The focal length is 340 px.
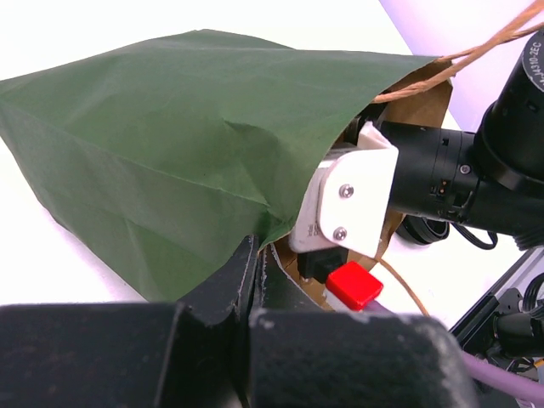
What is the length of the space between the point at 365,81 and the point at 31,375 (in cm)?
14.5

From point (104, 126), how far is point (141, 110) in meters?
0.027

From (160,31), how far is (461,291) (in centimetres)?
58.0

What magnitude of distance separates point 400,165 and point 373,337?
0.177 m

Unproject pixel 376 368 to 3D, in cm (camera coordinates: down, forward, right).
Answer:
(1.4, 3.0, 1.0)

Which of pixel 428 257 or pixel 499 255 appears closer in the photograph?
pixel 428 257

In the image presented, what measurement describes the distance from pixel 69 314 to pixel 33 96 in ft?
0.868

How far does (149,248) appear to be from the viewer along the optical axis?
0.204 m

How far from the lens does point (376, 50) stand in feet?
2.182

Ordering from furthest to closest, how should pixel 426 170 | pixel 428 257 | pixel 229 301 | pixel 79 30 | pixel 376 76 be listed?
pixel 428 257 > pixel 79 30 > pixel 426 170 > pixel 376 76 > pixel 229 301

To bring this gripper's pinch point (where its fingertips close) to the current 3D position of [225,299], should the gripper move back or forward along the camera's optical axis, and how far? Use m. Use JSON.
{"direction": "back", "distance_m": 0.068}

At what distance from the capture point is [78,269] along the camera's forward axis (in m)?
0.302

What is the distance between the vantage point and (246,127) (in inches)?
5.47

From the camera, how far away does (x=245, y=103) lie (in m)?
0.148

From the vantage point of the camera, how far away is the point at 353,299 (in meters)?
0.134

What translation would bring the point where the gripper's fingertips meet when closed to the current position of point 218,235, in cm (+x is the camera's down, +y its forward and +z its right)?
(-0.4, 1.0, -2.0)

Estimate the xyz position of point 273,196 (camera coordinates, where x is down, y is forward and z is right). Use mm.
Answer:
(-4, 130, 1)

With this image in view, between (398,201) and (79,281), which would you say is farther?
(79,281)

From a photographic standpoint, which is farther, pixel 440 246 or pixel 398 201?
pixel 440 246

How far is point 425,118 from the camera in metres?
0.218

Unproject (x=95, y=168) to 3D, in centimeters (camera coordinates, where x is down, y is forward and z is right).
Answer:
(-2.4, 20.1, -10.6)

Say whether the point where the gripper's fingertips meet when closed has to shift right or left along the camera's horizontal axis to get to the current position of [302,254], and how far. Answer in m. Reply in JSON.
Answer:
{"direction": "right", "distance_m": 0.019}

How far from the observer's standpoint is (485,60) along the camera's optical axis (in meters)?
0.671

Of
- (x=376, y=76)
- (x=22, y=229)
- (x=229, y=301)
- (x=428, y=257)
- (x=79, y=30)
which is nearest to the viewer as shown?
(x=229, y=301)

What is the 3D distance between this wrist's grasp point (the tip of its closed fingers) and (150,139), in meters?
0.080

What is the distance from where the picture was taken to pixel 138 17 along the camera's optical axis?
0.435m

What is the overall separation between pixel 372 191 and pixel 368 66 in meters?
0.059
